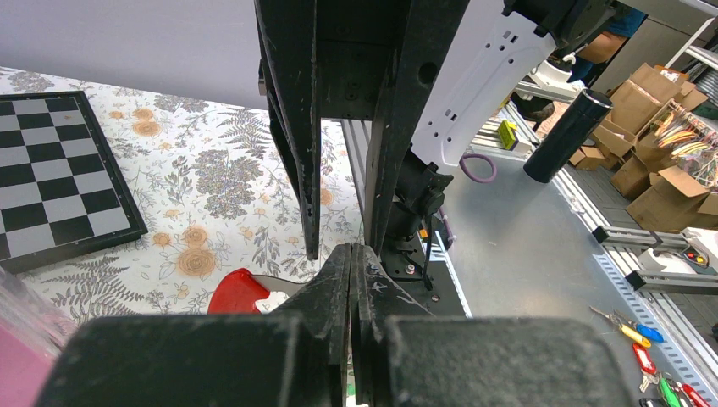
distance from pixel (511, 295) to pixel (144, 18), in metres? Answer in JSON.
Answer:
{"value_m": 0.744}
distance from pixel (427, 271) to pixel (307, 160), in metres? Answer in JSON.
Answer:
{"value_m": 0.437}
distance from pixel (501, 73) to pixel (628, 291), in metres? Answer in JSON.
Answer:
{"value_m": 0.515}
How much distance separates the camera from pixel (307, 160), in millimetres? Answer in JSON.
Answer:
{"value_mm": 141}
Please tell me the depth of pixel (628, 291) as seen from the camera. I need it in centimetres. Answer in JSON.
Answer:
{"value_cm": 66.1}
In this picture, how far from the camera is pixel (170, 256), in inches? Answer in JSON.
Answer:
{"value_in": 17.5}
